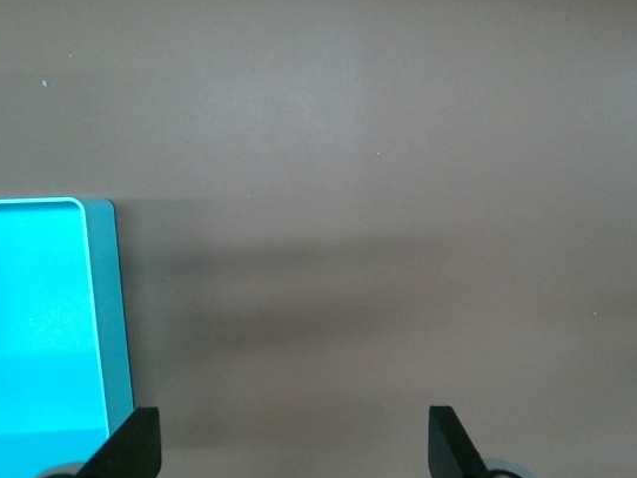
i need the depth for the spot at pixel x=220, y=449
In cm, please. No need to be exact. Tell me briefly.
Somewhere near 62 centimeters.

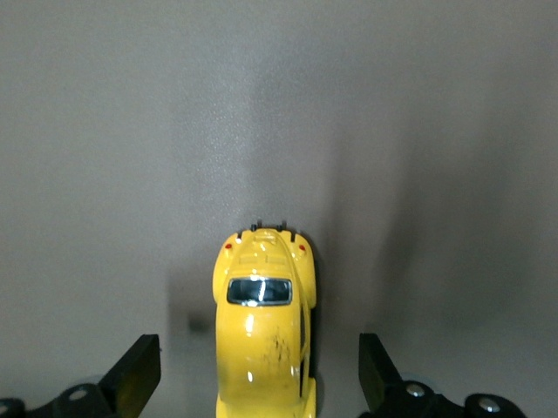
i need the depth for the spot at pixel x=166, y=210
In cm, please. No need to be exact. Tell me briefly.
Somewhere near 16 centimeters.

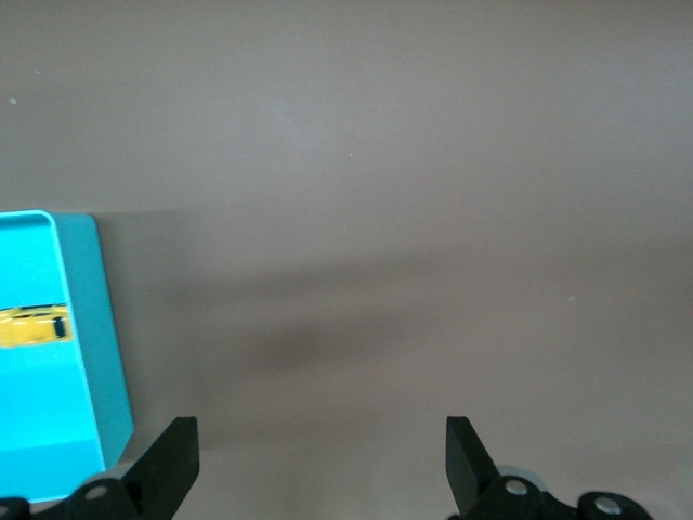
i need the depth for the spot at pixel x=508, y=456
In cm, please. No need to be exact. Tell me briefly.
Somewhere near 64 centimeters.

